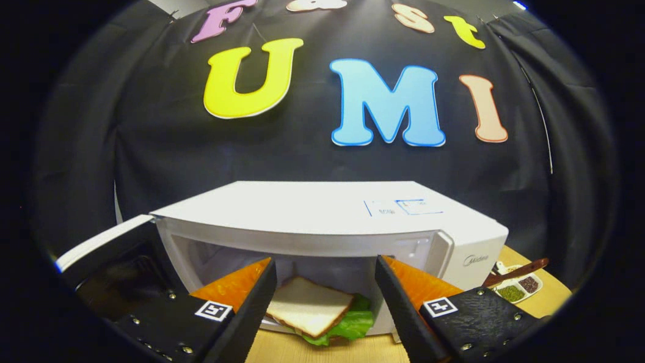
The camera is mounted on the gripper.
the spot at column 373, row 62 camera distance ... 47.1 cm.
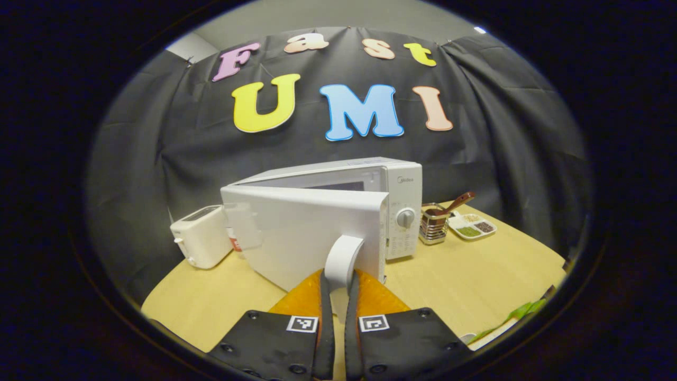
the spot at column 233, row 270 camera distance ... 38.8 cm.
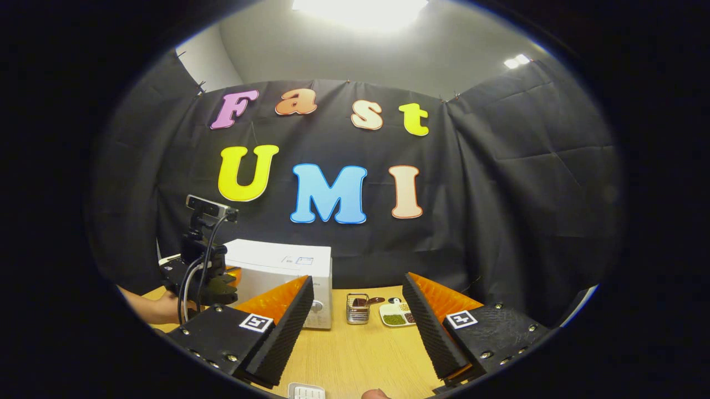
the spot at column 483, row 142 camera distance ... 72.6 cm.
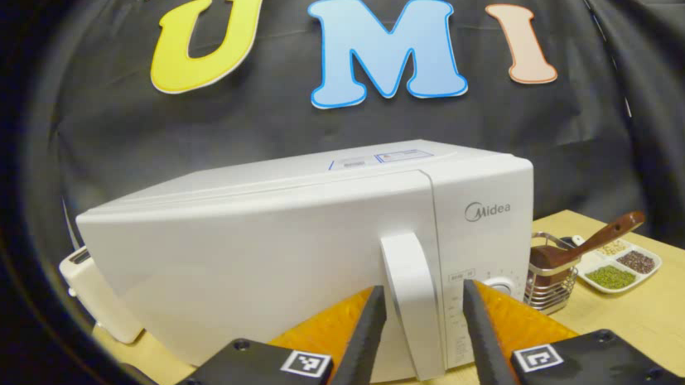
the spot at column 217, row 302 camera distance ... 17.1 cm.
